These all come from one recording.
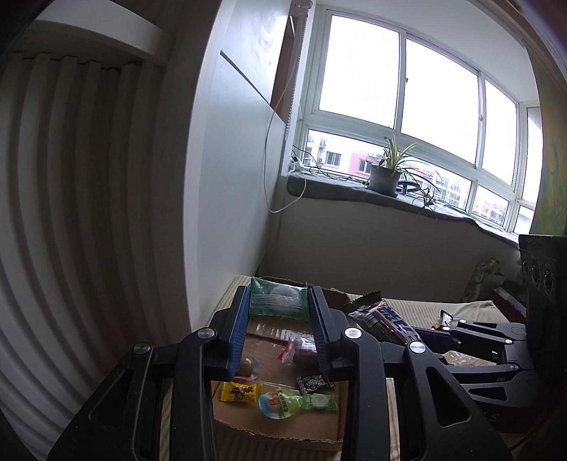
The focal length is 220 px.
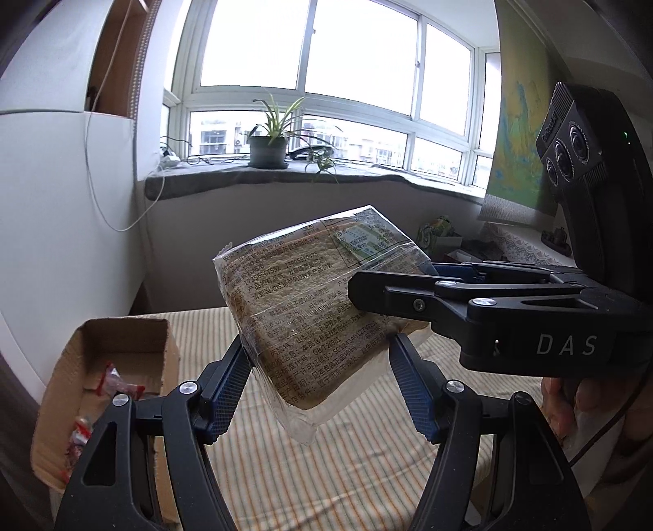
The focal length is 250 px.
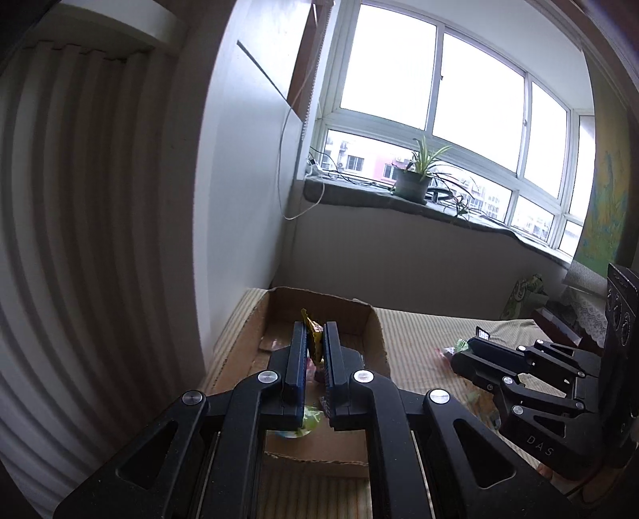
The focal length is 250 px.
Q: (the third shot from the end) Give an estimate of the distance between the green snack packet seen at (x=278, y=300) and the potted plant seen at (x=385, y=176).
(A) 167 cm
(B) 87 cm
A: B
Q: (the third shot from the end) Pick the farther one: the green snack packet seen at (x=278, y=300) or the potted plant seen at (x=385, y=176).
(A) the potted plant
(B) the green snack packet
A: A
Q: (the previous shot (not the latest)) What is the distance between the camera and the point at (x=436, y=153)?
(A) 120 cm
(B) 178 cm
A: B
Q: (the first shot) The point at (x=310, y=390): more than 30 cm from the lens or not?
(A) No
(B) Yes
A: A
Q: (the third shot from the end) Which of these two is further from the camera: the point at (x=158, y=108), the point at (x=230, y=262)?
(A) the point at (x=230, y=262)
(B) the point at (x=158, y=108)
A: A
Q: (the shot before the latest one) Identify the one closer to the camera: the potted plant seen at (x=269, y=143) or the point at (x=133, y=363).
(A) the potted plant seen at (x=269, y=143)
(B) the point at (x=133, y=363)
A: B
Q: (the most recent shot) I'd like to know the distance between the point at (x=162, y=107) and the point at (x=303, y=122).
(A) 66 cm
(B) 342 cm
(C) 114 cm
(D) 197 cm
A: A
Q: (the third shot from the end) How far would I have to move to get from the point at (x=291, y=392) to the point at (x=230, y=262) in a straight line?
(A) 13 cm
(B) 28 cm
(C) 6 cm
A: B
